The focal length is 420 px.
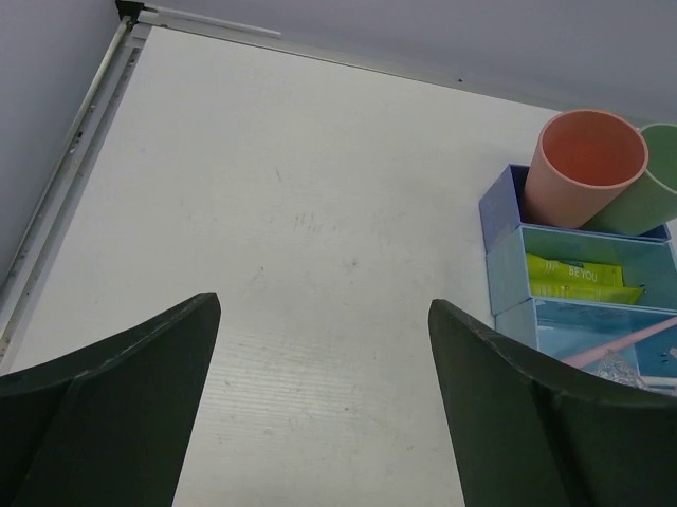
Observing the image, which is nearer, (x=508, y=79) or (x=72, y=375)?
(x=72, y=375)

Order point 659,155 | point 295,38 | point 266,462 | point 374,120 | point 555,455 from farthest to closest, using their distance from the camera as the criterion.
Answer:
point 295,38 > point 374,120 > point 659,155 > point 266,462 > point 555,455

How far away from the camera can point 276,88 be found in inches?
20.42

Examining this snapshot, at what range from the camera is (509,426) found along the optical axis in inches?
3.13

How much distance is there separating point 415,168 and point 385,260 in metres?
0.131

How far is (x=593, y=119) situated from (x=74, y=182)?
516 mm

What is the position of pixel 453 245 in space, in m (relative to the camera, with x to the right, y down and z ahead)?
(0.131, -0.014, 0.467)

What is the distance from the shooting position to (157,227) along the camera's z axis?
16.61 inches

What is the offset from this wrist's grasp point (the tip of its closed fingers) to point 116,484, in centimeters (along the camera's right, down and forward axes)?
(-4.0, 2.9, -6.5)

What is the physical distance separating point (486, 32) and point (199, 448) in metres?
0.587

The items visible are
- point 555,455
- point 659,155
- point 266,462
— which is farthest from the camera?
point 659,155

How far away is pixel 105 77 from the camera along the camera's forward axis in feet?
1.645

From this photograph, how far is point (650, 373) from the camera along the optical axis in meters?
0.424

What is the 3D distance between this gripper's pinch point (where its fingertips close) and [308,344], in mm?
258

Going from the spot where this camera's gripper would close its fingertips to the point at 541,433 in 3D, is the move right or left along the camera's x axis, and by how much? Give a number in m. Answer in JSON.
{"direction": "right", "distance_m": 0.038}

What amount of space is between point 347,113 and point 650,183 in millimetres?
327

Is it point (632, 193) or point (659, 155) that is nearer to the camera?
point (632, 193)

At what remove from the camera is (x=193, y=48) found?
0.525 metres

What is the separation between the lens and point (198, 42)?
1.736 ft

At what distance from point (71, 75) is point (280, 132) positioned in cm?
25.8

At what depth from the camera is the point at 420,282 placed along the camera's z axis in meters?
0.443

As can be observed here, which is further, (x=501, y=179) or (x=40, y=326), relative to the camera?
(x=501, y=179)

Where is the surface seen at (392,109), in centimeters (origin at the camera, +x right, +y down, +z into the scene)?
(7.3, -19.2, 53.5)

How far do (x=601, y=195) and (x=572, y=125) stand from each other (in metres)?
0.078

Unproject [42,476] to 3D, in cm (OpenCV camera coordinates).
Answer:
(-4.7, 3.5, 6.5)

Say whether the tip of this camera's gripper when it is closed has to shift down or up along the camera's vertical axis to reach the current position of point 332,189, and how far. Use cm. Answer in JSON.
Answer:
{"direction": "up", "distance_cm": 9.5}

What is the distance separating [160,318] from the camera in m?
0.115
